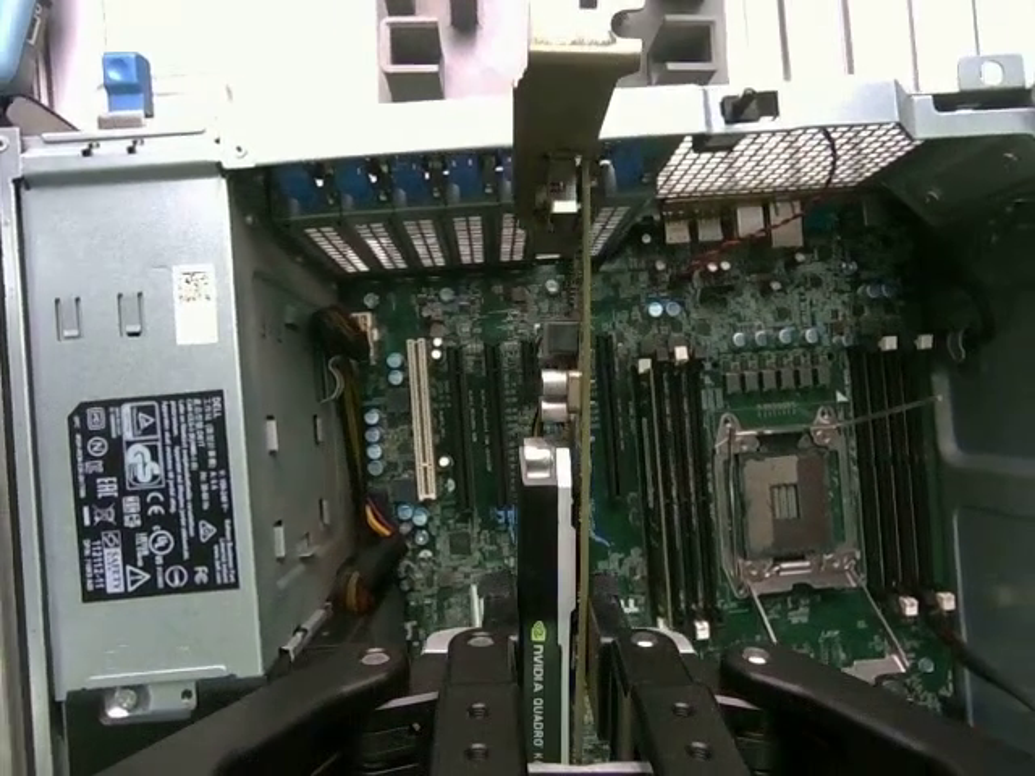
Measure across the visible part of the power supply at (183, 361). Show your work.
Physical size ≈ 17.4 cm
Opposite edges: (167, 139), (207, 678)
Size in the image = √((207 - 167)² + (678 - 139)²) = 540 px
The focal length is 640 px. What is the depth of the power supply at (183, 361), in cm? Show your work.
Depth = focal length · physical size / size in the image = 640 · 17.4 / 540 = 20.6 cm
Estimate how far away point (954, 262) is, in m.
0.336
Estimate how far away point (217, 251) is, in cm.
20.6
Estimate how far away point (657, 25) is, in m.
0.381
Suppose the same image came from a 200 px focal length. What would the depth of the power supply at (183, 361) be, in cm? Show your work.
Depth = focal length · physical size / size in the image = 200 · 17.4 / 540 = 6.4 cm
